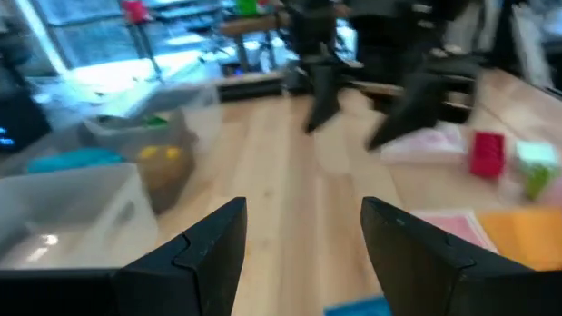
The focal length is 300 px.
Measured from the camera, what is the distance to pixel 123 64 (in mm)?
4545

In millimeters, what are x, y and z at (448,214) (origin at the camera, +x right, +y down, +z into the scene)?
(152, 51, 263)

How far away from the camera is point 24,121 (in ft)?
9.48

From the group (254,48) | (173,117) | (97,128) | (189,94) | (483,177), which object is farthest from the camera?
(254,48)

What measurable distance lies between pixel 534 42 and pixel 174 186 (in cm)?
61.7

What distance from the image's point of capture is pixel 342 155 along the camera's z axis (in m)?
0.40

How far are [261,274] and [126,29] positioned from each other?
16.323 ft

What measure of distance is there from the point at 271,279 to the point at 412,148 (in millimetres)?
228

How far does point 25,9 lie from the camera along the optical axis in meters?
4.02

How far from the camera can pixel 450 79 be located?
24.2cm

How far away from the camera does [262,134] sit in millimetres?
488

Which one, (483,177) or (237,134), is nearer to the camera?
(483,177)

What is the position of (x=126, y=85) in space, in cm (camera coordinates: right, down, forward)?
(-204.4, -95.5, 387.8)

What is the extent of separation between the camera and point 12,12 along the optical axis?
357.9cm

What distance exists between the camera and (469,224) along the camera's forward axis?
25.1 centimetres

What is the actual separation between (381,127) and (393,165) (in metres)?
0.13

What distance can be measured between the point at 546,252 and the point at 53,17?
18.686 ft

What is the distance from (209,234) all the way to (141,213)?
25.3cm

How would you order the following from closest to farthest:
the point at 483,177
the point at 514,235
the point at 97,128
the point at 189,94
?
1. the point at 514,235
2. the point at 483,177
3. the point at 97,128
4. the point at 189,94

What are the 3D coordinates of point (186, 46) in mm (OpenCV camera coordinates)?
(-1356, -1596, 4215)

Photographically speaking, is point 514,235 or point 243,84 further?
point 243,84

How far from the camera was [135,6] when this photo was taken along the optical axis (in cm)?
370.8
